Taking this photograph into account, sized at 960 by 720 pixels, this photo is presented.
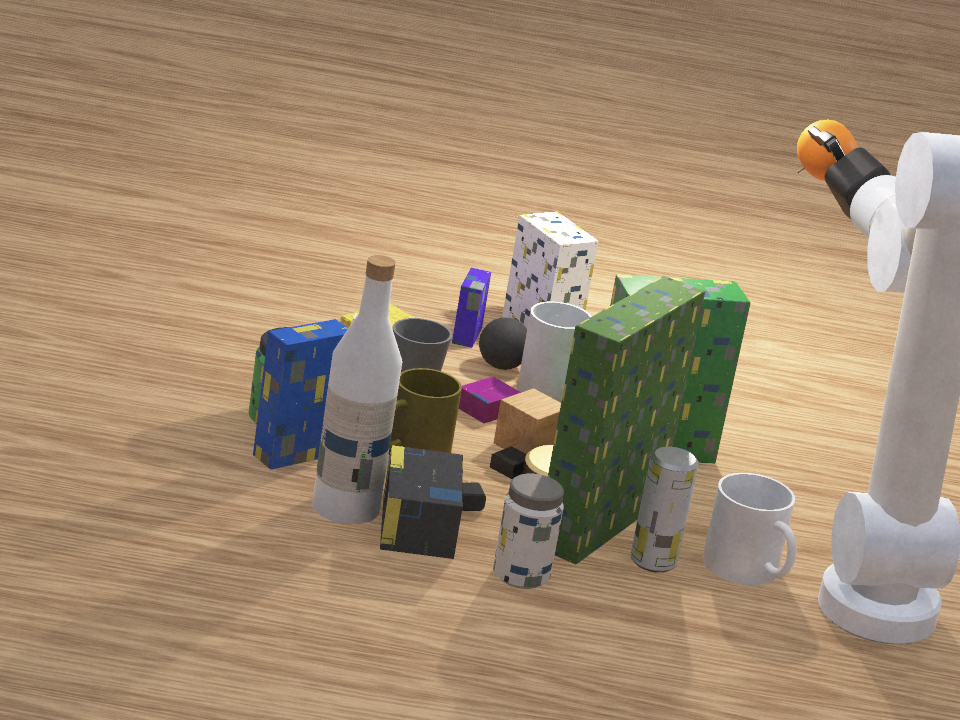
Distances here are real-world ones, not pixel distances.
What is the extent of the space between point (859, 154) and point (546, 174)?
997mm

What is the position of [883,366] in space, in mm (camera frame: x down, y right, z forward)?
(9, 548, 3230)

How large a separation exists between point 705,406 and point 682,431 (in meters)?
0.041

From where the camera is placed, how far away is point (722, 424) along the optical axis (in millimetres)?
2865

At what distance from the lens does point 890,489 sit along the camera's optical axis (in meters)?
2.527

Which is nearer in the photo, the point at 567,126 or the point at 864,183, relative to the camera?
the point at 864,183

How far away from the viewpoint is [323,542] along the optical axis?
8.447 ft

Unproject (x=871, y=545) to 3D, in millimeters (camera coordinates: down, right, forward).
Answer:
(196, 415, 2519)

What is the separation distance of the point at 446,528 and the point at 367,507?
0.339ft

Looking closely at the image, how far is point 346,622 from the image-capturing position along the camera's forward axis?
2435 mm

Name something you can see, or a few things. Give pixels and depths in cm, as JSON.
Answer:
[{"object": "jar", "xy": [529, 531], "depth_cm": 251.3}]

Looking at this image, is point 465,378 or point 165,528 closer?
point 165,528

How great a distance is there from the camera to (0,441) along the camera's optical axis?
2.668m

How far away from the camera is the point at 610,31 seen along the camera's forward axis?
14.569ft

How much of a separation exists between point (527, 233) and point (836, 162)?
49.0cm

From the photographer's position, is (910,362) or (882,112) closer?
(910,362)

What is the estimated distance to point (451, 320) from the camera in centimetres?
315.1

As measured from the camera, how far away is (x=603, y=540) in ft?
8.721
